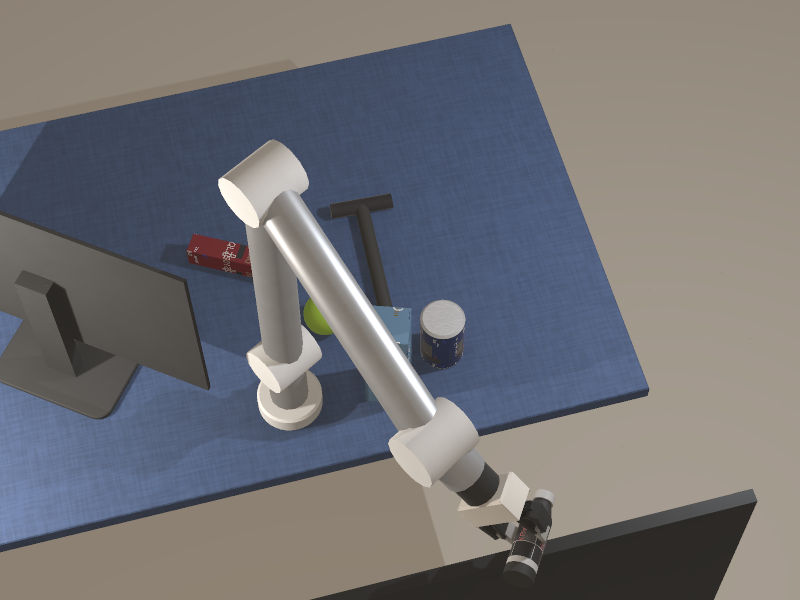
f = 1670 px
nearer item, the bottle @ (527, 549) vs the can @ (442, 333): The bottle.
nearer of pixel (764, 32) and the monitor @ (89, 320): The monitor @ (89, 320).
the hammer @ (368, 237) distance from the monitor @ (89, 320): 0.5 metres.
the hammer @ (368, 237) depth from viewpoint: 2.9 metres.
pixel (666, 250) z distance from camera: 4.0 metres.
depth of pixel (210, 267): 2.9 metres.
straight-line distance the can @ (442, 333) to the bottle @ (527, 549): 0.5 metres.
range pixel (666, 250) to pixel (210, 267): 1.5 metres.
